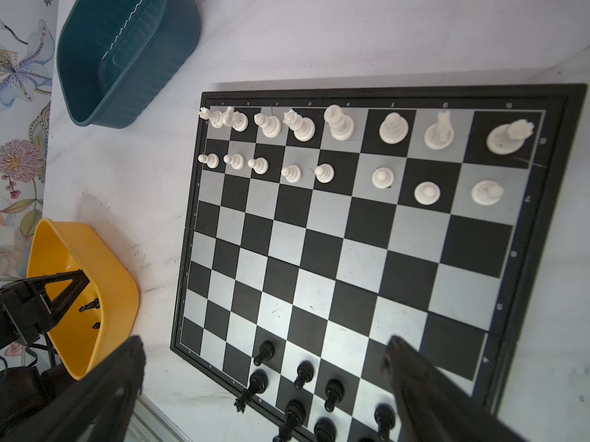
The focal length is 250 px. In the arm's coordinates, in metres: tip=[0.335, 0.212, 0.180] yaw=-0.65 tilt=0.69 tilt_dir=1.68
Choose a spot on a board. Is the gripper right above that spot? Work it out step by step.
Board: pixel (377, 249)
Spot straight below the gripper: (341, 272)
Gap right in the image ≈ 0.029 m
Gap up in the image ≈ 0.021 m
Image right, in the arm's axes = (cos(yaw), sin(yaw)) = (cos(-0.65), sin(-0.65)) = (0.796, -0.605)
Image up, in the arm's axes = (-sin(yaw), cos(yaw)) = (0.605, 0.796)
Move = gap right * image right + gap up * image up = 0.029 * (0.796, -0.605) + 0.021 * (0.605, 0.796) = (0.036, -0.001) m
Goal = tip + move = (0.335, 0.212) + (0.036, -0.001) = (0.371, 0.211) m
Length of the move = sqrt(0.036^2 + (-0.001)^2) = 0.036 m
Lined up (within 0.02 m)? 0.036 >= 0.02, so no
